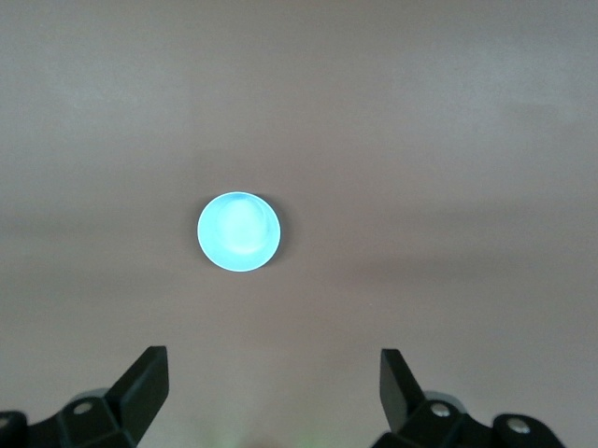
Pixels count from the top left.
**Question:** How much up or down, in tool terms, separates the jaws' aim from the blue bowl near (237,226) (cm)? Round it.
**Answer:** up: 1

**Question:** I'm aiming for the blue bowl near (237,226): left or right from here?
**Answer:** left

**Question:** Teleop check — nudging the hand 57cm forward, would it still be short of the blue bowl near (237,226)?
**Answer:** nope

